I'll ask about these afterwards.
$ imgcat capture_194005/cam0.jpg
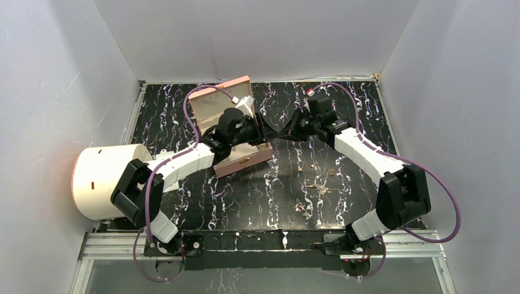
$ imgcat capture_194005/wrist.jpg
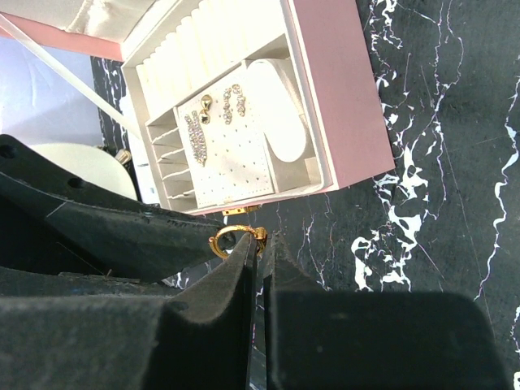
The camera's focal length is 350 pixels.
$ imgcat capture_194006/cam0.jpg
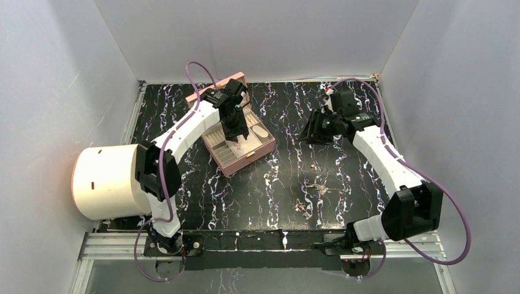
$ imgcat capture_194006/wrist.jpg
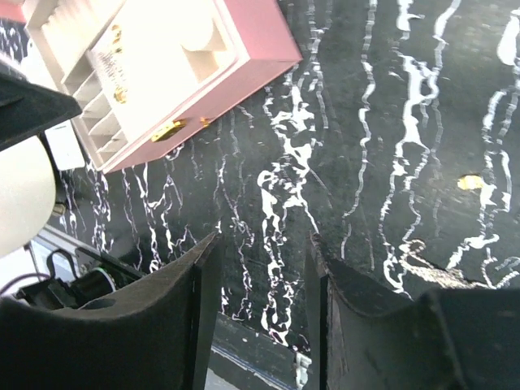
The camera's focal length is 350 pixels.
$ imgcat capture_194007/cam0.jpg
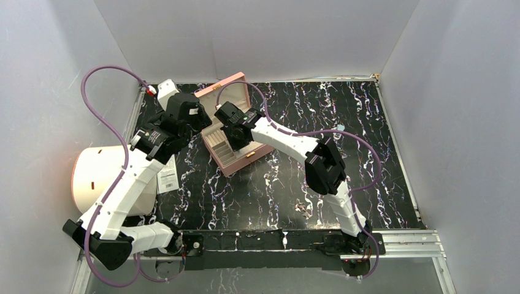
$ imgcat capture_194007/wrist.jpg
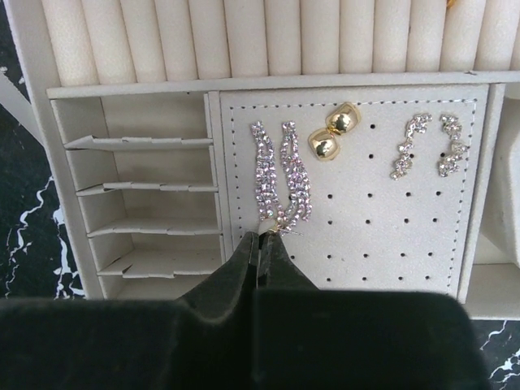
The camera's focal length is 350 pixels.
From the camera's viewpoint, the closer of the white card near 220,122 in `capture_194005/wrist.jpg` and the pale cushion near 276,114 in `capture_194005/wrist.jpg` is the pale cushion.
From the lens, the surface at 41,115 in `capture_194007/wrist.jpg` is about 13.6 cm away.
